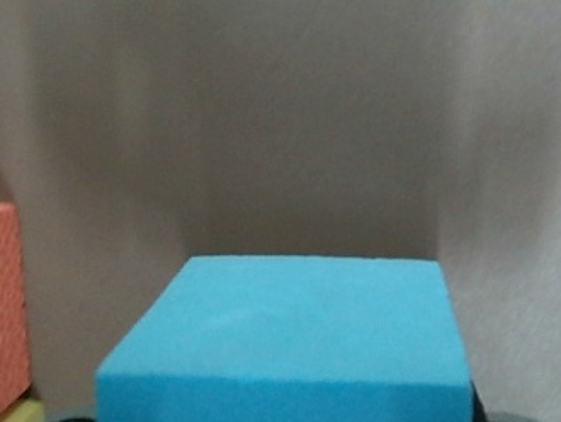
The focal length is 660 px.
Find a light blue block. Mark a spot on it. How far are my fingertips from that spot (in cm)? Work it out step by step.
Where the fingertips would meet: pixel (309, 396), depth: about 16.4 cm
Light blue block: pixel (286, 402), depth: about 10.6 cm
Forward = object depth - fingertip depth = 10.6 - 16.4 = -5.8 cm
Right of the fingertips: about 0.0 cm
Down from the fingertips: about -2.1 cm
Distance = sqrt(forward^2 + right^2 + down^2) = sqrt((-5.8)^2 + 0.0^2 + (-2.1)^2) = 6.2 cm
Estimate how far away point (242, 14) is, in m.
0.18
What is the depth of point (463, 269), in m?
0.18
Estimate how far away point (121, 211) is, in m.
0.19
